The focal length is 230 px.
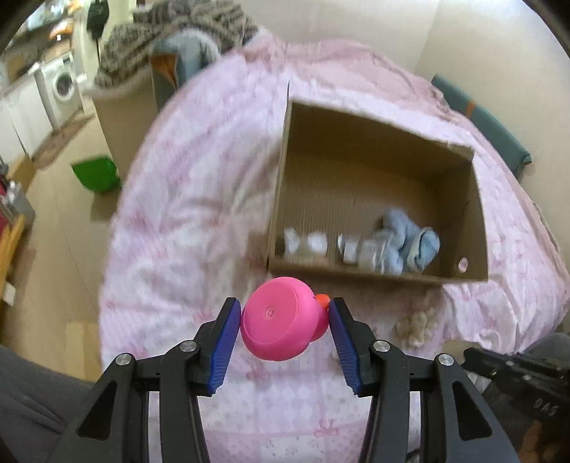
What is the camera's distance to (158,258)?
24.8 cm

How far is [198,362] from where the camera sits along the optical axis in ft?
0.216

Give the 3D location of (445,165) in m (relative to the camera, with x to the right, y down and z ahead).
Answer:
(0.249, -0.106, 0.279)

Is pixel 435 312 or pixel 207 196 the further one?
pixel 207 196

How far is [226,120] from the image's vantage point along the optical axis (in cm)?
41.7

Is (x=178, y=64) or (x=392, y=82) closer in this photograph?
(x=178, y=64)

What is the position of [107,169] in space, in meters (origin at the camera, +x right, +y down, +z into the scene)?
(-0.799, -0.293, 0.771)

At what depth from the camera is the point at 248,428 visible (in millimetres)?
151

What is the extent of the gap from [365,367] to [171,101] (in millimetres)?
512

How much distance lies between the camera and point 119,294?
0.216 meters

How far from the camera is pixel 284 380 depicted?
19.3cm

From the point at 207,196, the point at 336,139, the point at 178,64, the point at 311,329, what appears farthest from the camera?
the point at 178,64

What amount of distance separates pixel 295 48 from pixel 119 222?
1.441 meters

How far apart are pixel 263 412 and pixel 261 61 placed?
3.666ft

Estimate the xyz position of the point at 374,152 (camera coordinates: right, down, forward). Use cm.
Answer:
(12.9, -11.6, 30.0)

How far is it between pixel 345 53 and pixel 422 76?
754mm

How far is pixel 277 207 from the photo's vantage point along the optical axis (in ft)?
0.636

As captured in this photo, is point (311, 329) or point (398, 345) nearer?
point (311, 329)

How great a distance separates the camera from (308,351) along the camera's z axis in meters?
0.217

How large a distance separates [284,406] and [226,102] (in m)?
0.554

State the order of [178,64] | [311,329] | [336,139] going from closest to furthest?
[311,329]
[336,139]
[178,64]

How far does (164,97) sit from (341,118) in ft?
1.411

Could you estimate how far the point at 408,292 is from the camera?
0.894 ft
